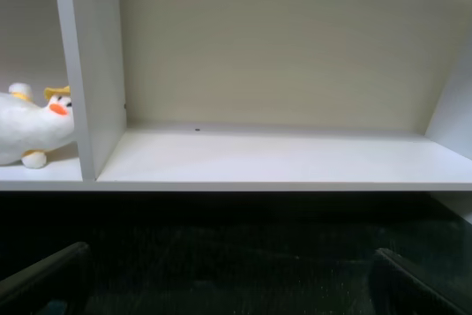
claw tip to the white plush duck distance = 30.0 cm
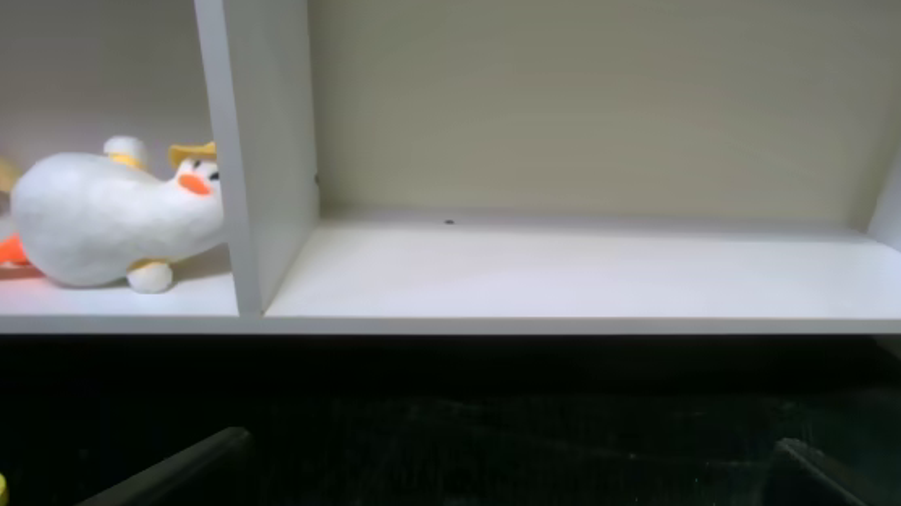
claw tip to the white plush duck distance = 30.0 cm
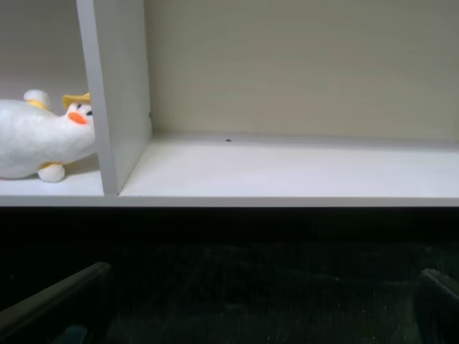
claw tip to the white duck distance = 30.0 cm
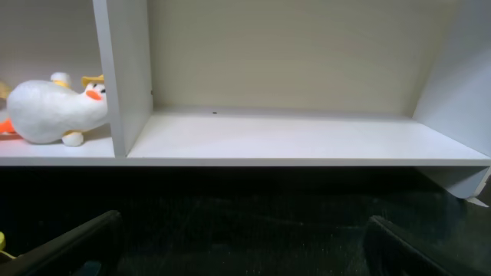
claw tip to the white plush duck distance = 30.0 cm
